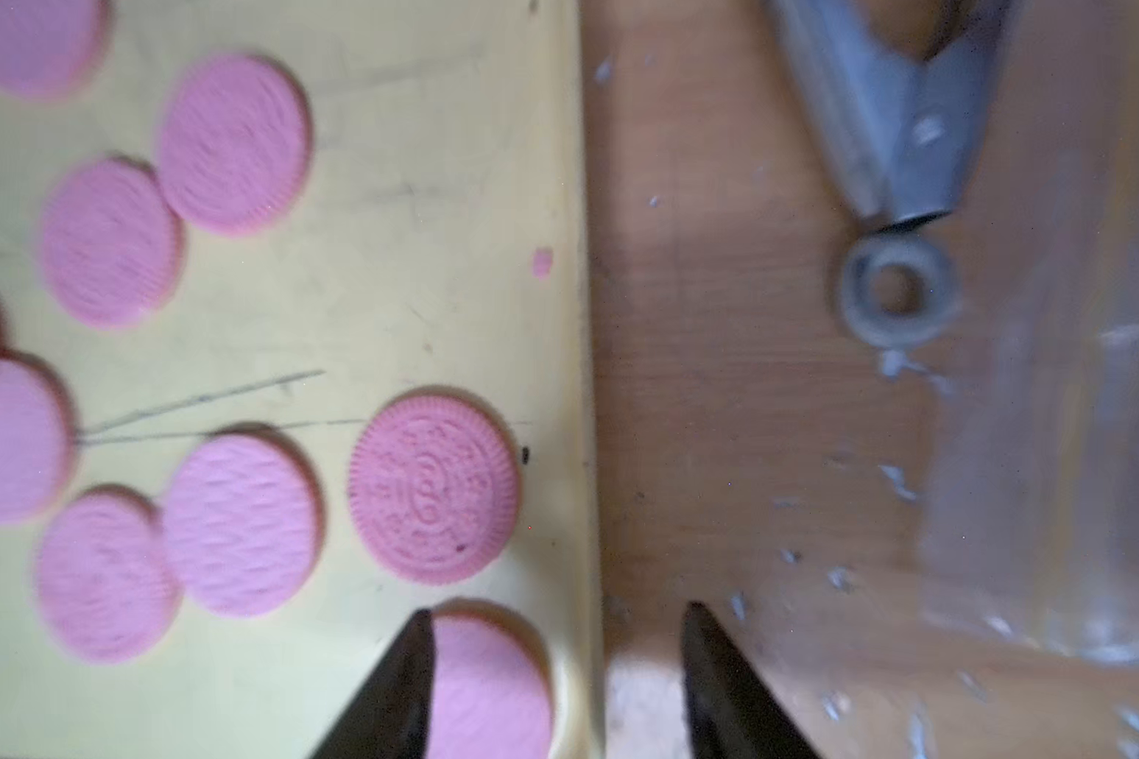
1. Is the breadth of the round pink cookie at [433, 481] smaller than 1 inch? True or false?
False.
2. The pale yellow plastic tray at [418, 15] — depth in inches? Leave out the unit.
4.9
